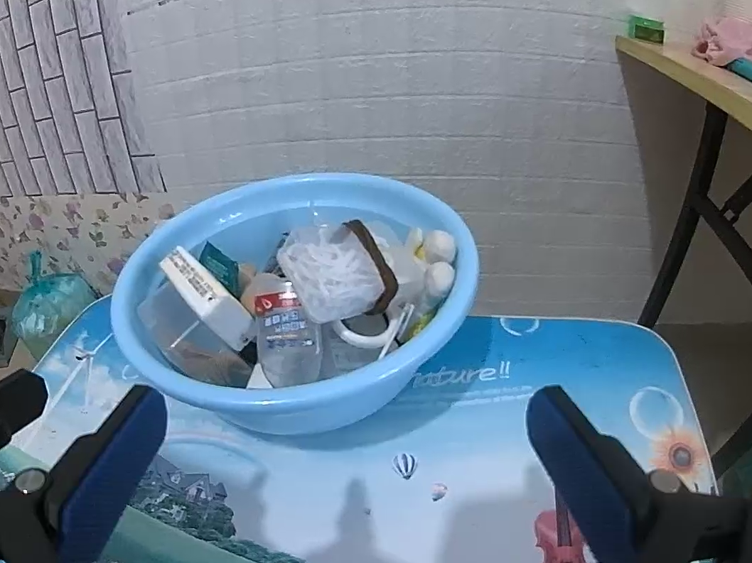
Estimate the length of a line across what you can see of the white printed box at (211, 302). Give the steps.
Physical span ≈ 7.6 cm
Edges: (165, 256), (250, 341)
Span in pixels = sqrt((250 - 165)^2 + (341 - 256)^2) = 120 px
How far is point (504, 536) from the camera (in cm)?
20.6
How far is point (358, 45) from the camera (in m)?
0.662
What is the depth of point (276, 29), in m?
0.661
